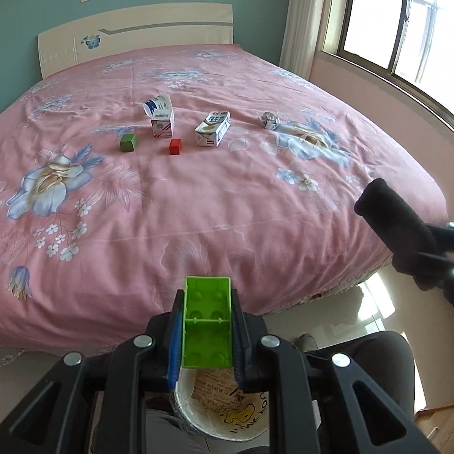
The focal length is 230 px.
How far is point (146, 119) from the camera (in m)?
0.536
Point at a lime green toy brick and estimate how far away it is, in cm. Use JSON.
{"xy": [207, 322], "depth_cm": 9.5}
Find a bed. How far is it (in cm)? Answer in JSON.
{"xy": [146, 216], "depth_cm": 32.7}
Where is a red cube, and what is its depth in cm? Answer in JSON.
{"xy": [175, 146], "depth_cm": 42.6}
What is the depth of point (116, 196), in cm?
35.2
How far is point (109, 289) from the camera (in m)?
0.282
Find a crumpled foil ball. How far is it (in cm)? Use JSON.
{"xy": [268, 120], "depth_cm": 49.1}
